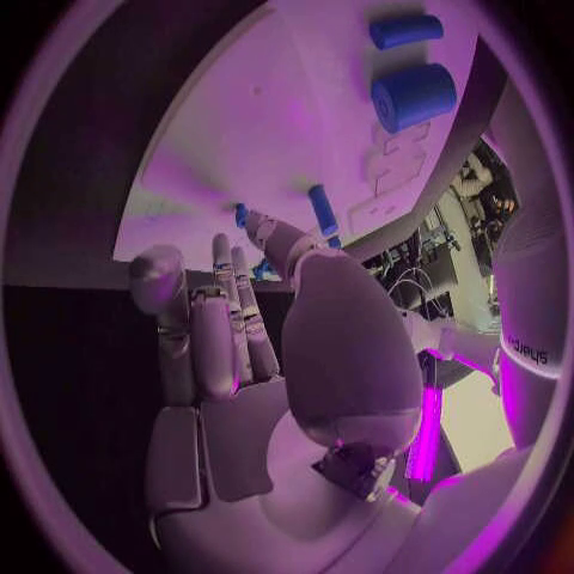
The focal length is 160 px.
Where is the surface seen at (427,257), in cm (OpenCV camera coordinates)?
(133.2, -20.5, 113.1)

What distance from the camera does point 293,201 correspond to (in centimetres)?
17.1

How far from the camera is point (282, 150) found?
0.110 metres

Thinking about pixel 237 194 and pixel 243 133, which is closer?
pixel 243 133

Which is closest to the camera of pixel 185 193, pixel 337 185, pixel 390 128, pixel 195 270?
pixel 390 128

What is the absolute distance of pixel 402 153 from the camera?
0.118 meters

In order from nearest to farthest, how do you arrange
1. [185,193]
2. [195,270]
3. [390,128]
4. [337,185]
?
[390,128], [185,193], [337,185], [195,270]

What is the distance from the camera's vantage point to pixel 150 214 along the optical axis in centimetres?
11.2

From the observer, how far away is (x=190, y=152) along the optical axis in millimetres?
86

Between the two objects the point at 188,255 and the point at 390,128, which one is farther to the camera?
the point at 188,255

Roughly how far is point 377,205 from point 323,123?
174mm

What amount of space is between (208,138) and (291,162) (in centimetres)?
6.9

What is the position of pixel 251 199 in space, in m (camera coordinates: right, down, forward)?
(-0.031, -0.068, 0.148)

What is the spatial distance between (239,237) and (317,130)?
137 millimetres

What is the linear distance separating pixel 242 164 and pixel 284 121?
0.136 feet

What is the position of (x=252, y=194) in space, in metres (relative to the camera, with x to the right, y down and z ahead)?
(-0.029, -0.070, 0.143)

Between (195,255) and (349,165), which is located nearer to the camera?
(349,165)

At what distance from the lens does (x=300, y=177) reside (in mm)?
142

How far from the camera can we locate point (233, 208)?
0.152 m

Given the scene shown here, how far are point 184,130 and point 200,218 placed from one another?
0.081 meters

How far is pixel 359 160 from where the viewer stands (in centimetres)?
13.7

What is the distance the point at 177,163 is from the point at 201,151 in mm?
19

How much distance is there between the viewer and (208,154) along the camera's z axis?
0.305 feet
